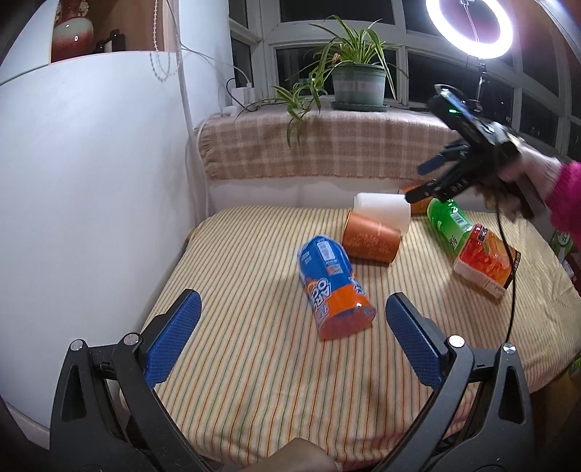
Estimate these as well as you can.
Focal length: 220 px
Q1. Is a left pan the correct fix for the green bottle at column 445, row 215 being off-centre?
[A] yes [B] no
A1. B

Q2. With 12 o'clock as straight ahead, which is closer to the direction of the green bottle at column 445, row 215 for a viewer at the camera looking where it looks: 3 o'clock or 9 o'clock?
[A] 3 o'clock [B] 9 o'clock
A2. A

